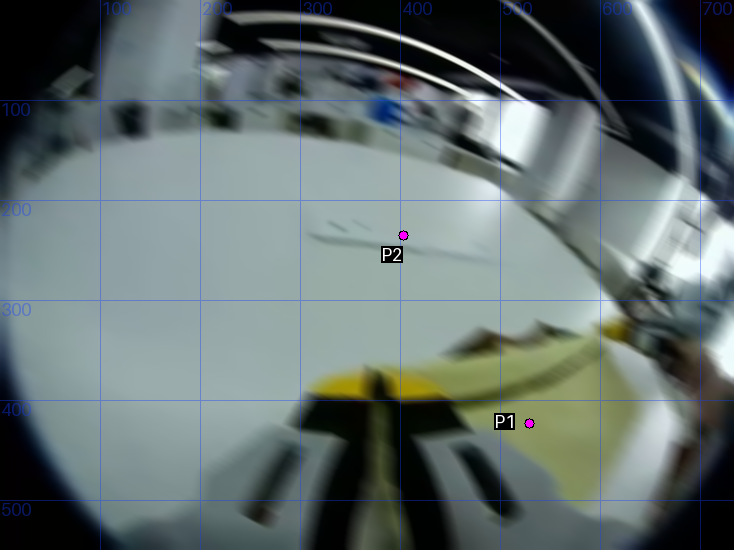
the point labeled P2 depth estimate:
335 mm.
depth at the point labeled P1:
138 mm.
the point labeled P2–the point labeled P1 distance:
275 mm.
